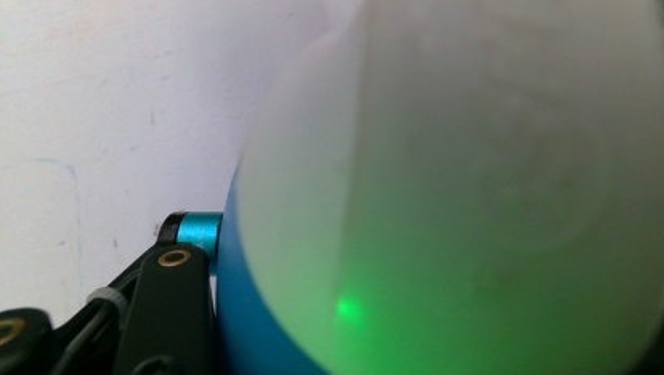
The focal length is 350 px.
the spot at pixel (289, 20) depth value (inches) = 13.0
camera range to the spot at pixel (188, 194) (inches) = 10.5
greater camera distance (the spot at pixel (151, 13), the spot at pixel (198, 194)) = spot at pixel (151, 13)
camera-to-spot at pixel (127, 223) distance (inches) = 10.2
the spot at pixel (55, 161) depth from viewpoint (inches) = 10.9
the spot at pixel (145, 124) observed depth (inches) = 11.4
